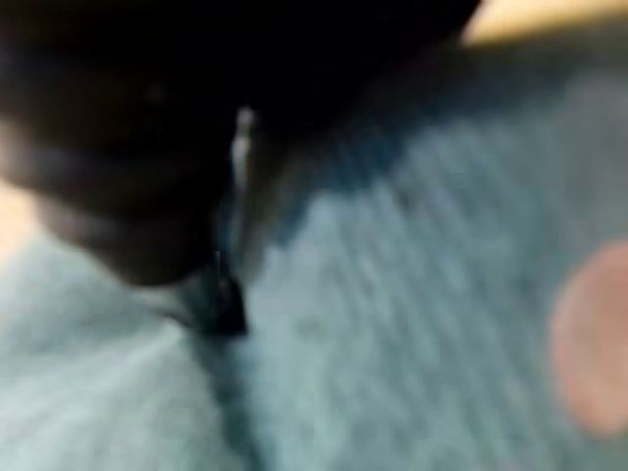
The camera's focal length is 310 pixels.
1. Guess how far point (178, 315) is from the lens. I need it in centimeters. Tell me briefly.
Maybe 8.9 centimetres.
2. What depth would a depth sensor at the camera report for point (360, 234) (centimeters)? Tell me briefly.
Roughly 6.2 centimetres from the viewpoint.
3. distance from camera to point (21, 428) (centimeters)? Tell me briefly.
8.9 centimetres or so.
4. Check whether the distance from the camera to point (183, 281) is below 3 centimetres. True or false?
false
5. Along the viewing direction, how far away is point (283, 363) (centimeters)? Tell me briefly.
Close to 7.2 centimetres.
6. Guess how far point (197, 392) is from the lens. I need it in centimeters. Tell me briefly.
8.4 centimetres from the camera.
